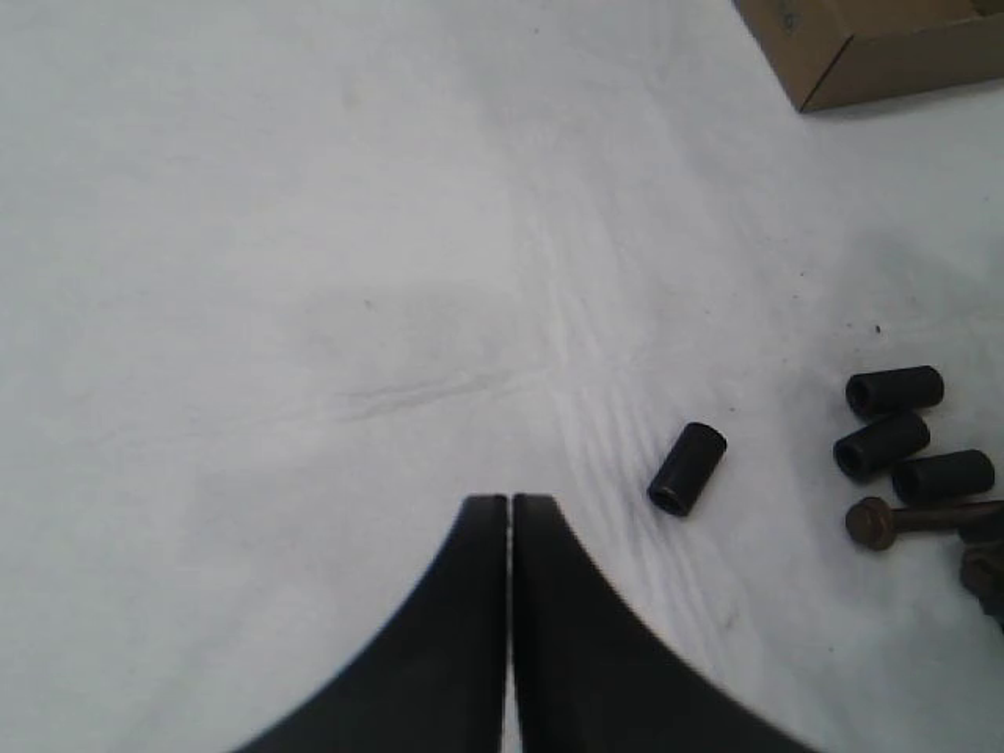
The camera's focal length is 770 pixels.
- the lone sleeve measured width (millimetres): 17
- depth reading for the lone sleeve (millimetres): 291
- the lone sleeve longest visible dimension (millimetres): 36
